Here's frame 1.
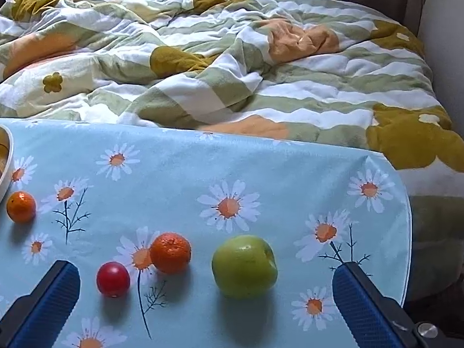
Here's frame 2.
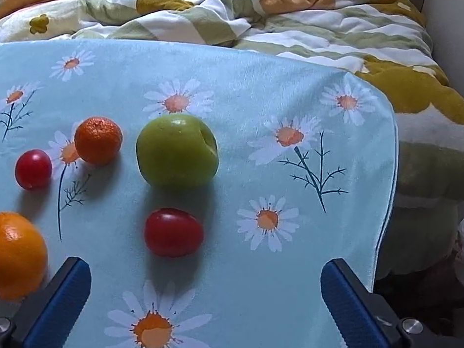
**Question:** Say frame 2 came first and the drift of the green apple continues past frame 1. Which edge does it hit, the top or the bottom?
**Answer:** the bottom

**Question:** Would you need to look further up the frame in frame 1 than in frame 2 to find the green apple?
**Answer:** no

